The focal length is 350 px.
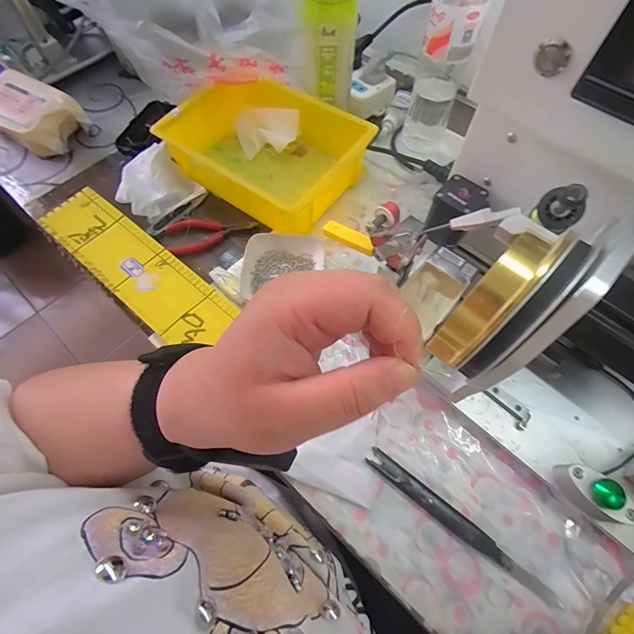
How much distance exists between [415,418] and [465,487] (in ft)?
0.250

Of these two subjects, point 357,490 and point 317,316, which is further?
point 357,490

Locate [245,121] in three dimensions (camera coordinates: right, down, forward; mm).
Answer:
(-104, -285, 509)

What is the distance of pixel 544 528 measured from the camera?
1.035 ft

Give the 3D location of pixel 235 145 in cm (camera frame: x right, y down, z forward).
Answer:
(-12.0, -25.2, 51.5)

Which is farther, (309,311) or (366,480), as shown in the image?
(366,480)

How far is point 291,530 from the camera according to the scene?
0.286m

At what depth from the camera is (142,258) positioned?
432mm

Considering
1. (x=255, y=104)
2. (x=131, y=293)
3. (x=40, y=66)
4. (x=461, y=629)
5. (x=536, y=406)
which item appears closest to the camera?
(x=461, y=629)

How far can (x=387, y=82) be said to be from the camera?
0.538m

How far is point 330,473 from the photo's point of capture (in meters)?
0.335

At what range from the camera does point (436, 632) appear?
0.946 ft

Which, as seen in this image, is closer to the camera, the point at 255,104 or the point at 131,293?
the point at 131,293

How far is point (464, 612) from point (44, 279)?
1723 mm

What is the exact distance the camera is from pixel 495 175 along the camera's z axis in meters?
0.345

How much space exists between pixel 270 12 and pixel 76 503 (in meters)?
0.535

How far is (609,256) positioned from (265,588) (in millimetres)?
275

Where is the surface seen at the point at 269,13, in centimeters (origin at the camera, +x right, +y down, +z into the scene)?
(-5.8, -37.1, 42.8)

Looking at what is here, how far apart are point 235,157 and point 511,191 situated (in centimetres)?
36.8

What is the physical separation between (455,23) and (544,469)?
0.466 metres

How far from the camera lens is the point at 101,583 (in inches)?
6.24

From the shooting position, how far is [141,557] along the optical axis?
18.0cm

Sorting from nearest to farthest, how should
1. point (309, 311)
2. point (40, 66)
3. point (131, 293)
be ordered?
point (309, 311), point (131, 293), point (40, 66)
